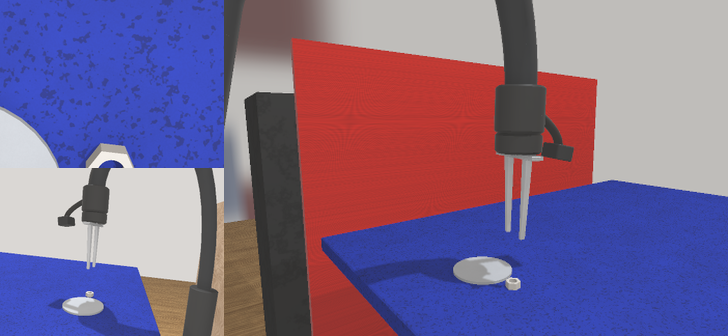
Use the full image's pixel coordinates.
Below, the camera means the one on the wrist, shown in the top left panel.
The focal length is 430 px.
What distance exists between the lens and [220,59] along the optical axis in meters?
0.192

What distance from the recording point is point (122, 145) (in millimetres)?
198

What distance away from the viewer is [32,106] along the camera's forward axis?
7.52 inches

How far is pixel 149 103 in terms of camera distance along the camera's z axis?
194 mm

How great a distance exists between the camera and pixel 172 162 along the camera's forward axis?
20.1 centimetres

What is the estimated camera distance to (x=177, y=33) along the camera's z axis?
188mm
